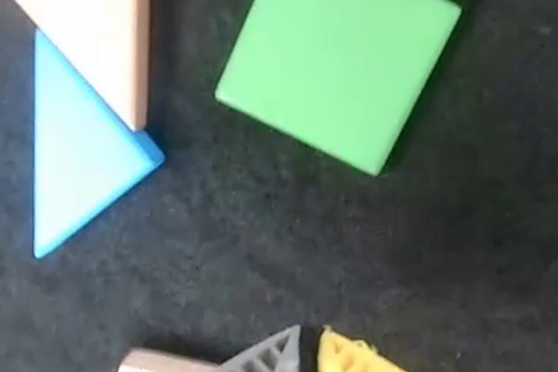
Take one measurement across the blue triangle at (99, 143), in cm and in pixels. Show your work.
Physical size ≈ 2.1 cm
Edge pixels: (34, 143), (156, 143)
Apparent size = 156 - 34 = 122 px
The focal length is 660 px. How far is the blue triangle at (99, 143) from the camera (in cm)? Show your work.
Distance = focal length × physical size / apparent size = 660 × 2.1 / 122 = 11.4 cm
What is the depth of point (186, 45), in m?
0.11
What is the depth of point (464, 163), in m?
0.12
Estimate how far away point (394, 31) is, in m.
0.11
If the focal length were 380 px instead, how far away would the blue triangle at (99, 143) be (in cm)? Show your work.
Distance = focal length × physical size / apparent size = 380 × 2.1 / 122 = 6.5 cm
